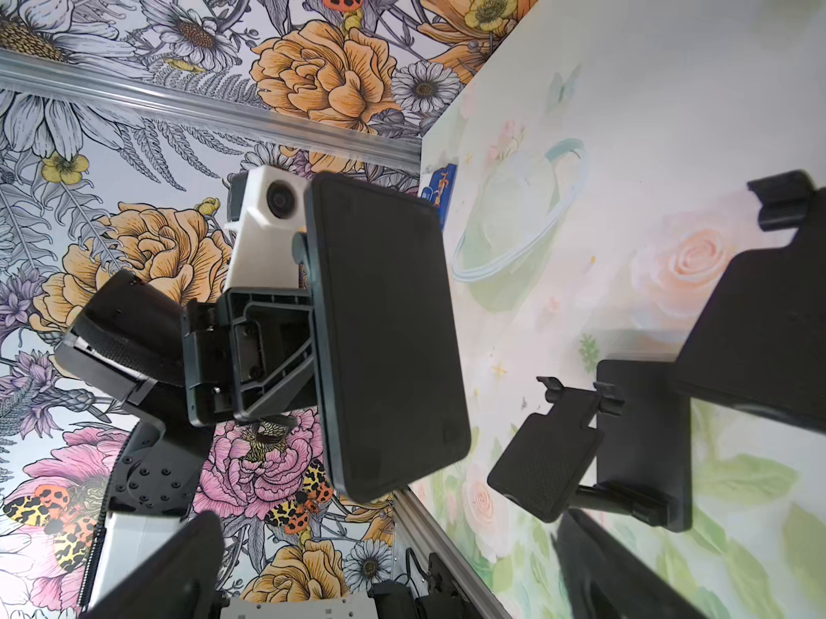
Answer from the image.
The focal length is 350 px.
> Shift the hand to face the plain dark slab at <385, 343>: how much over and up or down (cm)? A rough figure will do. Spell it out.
Zero centimetres left, two centimetres up
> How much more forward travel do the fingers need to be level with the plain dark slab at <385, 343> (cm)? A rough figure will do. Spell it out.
Six centimetres
